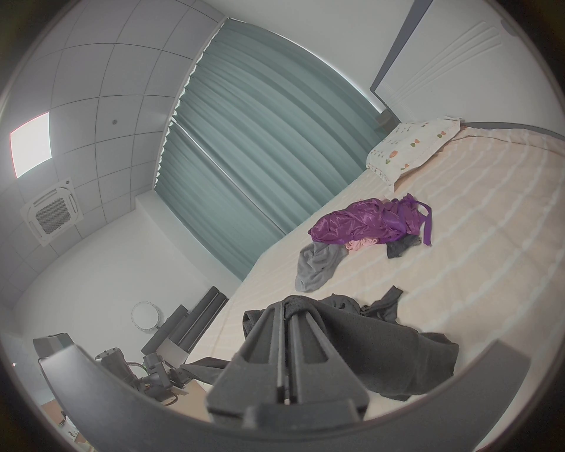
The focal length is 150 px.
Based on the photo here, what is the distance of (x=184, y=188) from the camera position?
229.0 centimetres

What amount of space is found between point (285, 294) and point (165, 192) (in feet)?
10.401

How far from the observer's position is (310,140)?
140.5cm

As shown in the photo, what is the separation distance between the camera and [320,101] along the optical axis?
119.2 centimetres

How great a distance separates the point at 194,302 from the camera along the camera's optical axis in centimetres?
237.5

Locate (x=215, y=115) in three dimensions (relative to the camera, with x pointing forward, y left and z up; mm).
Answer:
(1551, 830, 1378)

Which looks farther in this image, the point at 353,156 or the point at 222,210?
the point at 222,210

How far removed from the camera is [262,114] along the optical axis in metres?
1.410

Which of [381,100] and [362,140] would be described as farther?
[362,140]

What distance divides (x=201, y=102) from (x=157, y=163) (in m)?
1.535

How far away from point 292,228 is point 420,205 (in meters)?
1.635

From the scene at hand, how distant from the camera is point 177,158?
2.053 meters

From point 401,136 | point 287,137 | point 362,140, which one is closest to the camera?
point 401,136

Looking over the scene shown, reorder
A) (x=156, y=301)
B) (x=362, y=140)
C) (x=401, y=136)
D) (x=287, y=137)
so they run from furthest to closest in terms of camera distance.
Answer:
(x=156, y=301), (x=287, y=137), (x=362, y=140), (x=401, y=136)

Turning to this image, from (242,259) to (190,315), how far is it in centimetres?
130.6

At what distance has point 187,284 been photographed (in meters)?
2.455

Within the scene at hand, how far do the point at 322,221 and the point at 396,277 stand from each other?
0.337 m

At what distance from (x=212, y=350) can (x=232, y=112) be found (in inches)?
86.61

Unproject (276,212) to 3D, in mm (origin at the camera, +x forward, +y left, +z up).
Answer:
(1927, 71, 170)

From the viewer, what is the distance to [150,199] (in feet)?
8.217

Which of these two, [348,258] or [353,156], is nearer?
[348,258]

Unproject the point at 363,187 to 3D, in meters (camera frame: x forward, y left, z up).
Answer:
(0.862, -0.507, 0.240)

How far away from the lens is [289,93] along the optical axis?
1230mm
